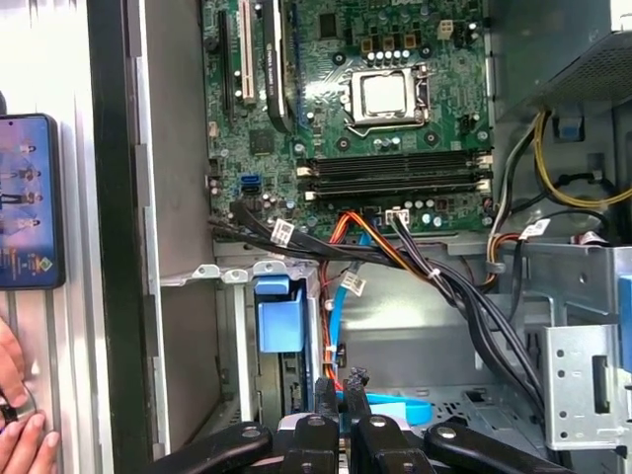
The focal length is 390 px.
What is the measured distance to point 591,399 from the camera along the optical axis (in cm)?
18.8

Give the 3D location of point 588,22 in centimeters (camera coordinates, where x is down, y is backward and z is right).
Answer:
(-11.8, -20.7, 14.6)

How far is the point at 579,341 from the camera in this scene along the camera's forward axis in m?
0.19

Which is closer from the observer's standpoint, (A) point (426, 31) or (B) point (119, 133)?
(B) point (119, 133)

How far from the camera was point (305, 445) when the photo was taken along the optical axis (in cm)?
9.7

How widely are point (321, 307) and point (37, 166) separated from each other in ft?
1.00

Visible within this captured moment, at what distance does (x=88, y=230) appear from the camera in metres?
0.38

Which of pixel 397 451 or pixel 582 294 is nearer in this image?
pixel 397 451

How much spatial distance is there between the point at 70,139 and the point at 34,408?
0.874 feet

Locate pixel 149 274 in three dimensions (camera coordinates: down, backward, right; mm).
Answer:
(16, -197, -84)

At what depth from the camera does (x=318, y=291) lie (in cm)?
26.8

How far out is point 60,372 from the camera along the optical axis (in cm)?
38.2

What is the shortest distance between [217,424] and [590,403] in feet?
0.80

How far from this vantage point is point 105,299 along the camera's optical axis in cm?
19.1

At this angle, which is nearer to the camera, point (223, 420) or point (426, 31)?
point (223, 420)

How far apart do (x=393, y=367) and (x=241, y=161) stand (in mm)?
231

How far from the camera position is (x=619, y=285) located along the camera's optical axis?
0.19 m
